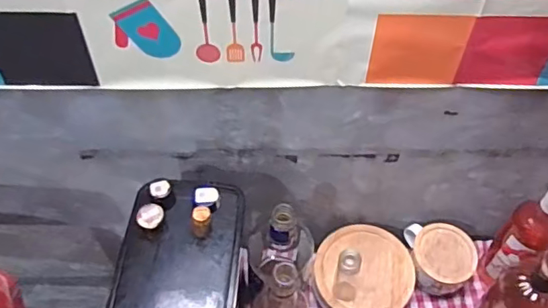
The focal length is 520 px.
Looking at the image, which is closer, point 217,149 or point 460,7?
point 460,7

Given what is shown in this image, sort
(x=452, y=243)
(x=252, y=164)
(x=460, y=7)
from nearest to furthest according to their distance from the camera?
(x=460, y=7) → (x=252, y=164) → (x=452, y=243)

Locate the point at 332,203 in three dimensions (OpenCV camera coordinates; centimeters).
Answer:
(9.6, 7.9, 83.5)

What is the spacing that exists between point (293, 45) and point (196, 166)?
0.837 feet

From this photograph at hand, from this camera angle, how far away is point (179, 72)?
588 millimetres

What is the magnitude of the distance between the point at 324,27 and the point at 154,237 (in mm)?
310

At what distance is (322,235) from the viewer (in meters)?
0.872

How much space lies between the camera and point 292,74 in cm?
59.9

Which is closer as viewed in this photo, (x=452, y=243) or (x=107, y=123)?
(x=107, y=123)

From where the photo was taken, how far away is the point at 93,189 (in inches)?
31.80

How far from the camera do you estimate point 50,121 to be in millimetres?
659

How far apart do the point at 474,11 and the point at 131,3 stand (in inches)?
13.96

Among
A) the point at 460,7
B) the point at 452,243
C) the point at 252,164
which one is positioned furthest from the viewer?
the point at 452,243

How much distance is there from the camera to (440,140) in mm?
706

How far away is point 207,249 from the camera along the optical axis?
2.037 feet

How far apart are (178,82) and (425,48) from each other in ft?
0.941

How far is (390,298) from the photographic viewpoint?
2.577 ft

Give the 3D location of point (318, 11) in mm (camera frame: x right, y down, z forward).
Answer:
(47, -149, 530)

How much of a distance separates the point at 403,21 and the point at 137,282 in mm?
408

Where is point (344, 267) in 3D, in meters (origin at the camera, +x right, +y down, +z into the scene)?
(0.099, 0.156, 0.726)

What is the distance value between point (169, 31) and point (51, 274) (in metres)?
0.635

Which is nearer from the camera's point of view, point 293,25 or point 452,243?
point 293,25

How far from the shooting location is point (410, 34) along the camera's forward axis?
555mm
